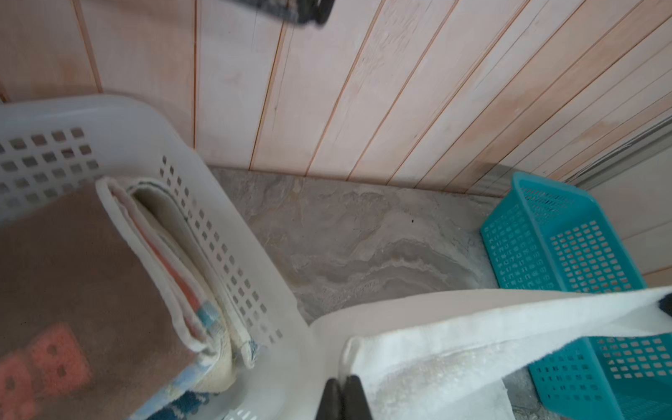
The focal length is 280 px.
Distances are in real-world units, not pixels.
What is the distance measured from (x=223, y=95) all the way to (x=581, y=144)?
24.37 inches

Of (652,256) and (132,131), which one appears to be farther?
(652,256)

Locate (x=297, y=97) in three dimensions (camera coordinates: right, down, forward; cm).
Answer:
(-4.0, -11.0, 30.6)

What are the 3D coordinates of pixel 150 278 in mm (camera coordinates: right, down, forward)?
(-115, 40, 175)

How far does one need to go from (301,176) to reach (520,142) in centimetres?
37.2

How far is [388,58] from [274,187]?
190 mm

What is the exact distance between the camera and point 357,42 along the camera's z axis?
27.4cm

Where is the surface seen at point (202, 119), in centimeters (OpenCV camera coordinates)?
(-13.7, -8.6, 30.0)

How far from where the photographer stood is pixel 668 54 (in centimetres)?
38.0

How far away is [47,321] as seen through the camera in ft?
0.549

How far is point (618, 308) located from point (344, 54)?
308mm

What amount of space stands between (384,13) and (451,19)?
0.070 m

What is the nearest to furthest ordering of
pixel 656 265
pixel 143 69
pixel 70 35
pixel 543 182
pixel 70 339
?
pixel 70 339
pixel 70 35
pixel 143 69
pixel 543 182
pixel 656 265

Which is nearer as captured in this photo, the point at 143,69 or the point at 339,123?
the point at 143,69

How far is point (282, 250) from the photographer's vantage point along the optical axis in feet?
1.080

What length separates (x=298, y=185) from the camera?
1.256 ft

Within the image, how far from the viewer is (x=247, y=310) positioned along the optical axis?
20.8 cm

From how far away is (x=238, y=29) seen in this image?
0.243 m

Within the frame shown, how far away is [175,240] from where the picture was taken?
0.220 m

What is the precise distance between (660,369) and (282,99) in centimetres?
66.4

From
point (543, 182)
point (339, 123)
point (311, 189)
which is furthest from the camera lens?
point (543, 182)

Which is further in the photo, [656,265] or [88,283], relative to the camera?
[656,265]

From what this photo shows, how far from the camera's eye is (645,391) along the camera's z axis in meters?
0.404
